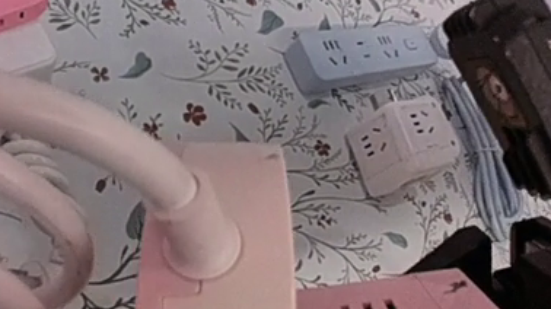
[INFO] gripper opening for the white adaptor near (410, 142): 0.059 m.
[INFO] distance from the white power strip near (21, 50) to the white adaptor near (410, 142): 0.265 m.
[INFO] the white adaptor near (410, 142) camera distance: 0.336 m.
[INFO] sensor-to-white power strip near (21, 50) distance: 0.266 m.
